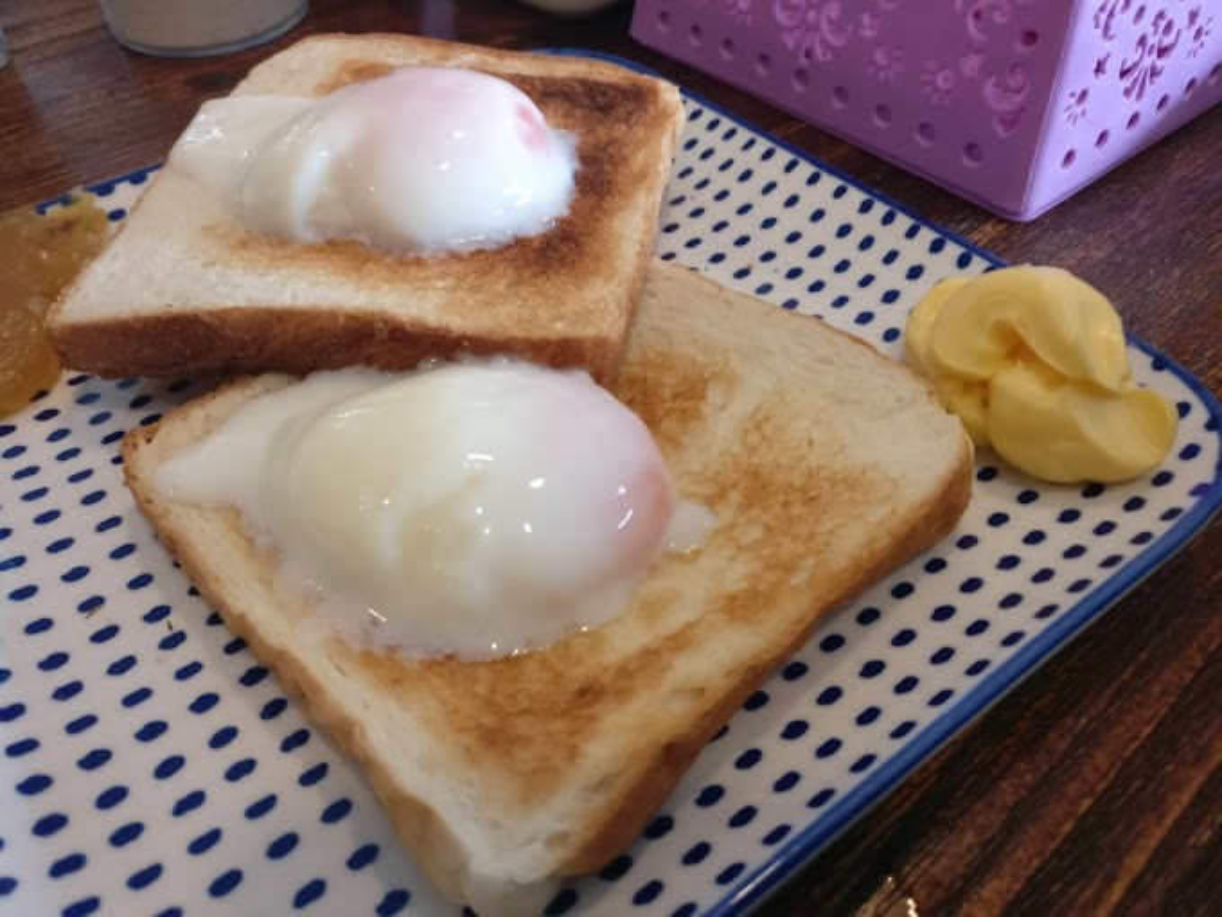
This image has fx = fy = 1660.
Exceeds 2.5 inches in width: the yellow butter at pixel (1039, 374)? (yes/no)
no

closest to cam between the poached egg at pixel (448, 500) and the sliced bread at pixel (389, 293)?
The closer one is the poached egg.

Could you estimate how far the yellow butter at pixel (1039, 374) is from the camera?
29.1 centimeters, roughly.

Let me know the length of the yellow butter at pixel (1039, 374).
Best guess, 5.0 centimeters.

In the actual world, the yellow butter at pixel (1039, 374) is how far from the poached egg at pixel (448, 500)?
~10.7 centimeters

